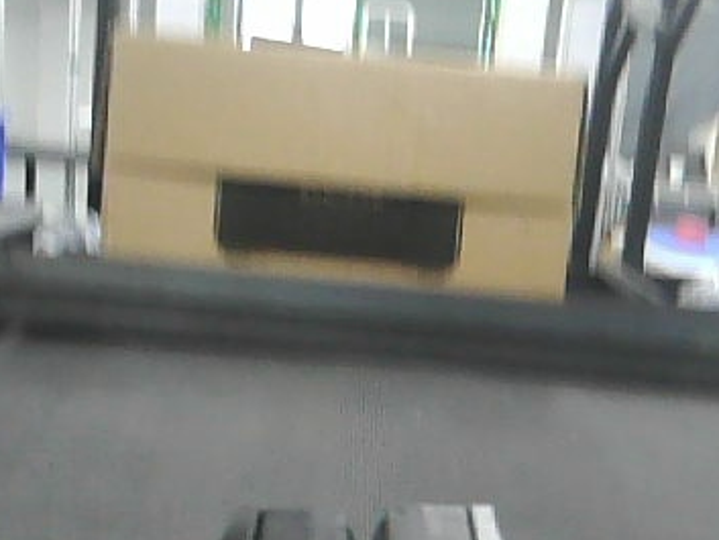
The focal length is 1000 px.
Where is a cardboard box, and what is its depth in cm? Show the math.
Pixel: (271, 159)
Opposite edges: (330, 278), (351, 59)
Size in the image = √((351 − 330)² + (278 − 59)²) = 220 px
Physical size ≈ 21.0 cm
Distance = focal length × physical size ÷ size in the image = 1000 × 21.0 ÷ 220 = 95.5 cm
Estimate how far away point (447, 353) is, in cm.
96.8
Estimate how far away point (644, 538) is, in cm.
62.1
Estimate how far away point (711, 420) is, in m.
0.880
